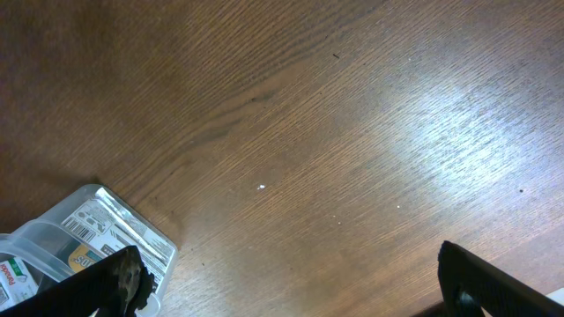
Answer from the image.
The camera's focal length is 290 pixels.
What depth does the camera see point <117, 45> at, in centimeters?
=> Point <117, 45> sits about 22 centimeters away.
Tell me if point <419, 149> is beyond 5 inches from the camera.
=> yes
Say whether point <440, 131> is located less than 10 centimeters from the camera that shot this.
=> no
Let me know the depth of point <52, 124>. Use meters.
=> I'd say 0.24 meters.
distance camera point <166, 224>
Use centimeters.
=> Estimated at 29 centimeters.
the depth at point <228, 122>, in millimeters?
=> Estimated at 244 millimeters.
